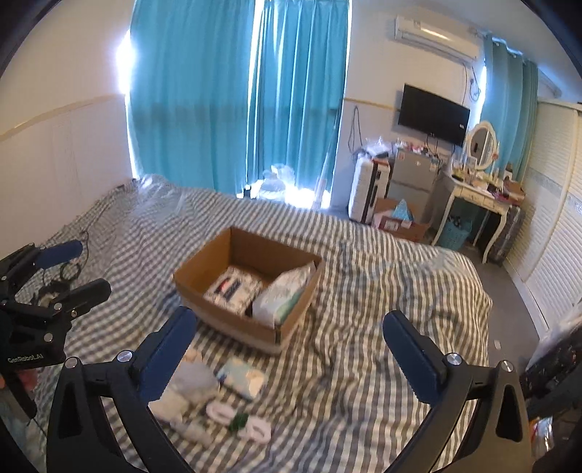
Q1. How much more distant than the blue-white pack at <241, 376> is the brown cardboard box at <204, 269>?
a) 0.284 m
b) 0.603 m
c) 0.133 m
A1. c)

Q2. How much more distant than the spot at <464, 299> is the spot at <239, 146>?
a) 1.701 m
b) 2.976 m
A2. a)

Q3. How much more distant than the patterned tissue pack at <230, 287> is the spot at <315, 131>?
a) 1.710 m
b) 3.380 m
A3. a)

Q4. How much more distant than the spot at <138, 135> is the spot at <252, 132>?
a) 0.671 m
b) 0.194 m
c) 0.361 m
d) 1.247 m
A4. d)

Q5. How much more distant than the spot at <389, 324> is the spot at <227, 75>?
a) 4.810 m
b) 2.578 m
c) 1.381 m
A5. c)

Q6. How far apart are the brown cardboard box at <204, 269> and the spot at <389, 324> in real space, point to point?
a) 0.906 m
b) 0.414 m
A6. b)

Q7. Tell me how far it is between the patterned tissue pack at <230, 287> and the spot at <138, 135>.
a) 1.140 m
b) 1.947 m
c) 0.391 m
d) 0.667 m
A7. a)

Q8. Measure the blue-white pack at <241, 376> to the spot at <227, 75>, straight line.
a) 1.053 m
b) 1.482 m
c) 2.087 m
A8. c)

